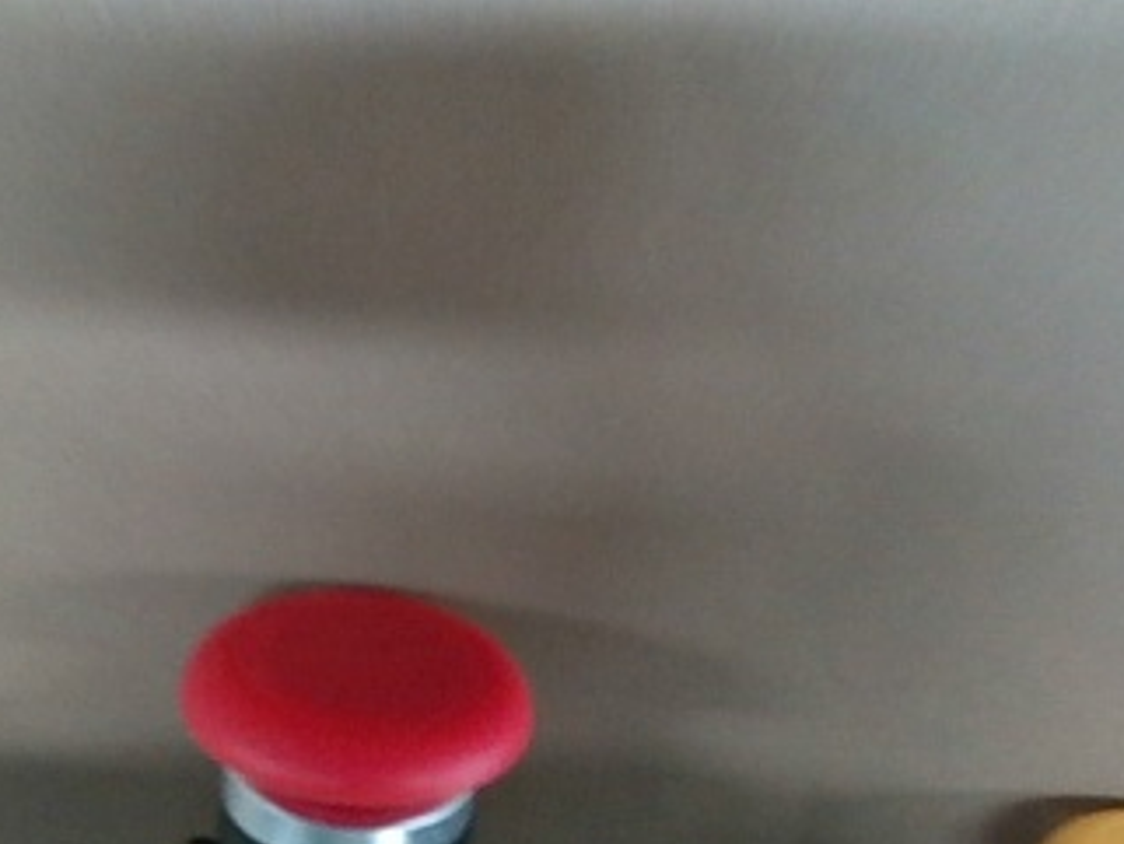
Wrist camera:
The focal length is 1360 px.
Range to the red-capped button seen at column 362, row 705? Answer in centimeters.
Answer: 15 centimeters
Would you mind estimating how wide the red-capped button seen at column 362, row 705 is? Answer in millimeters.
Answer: 39 millimeters
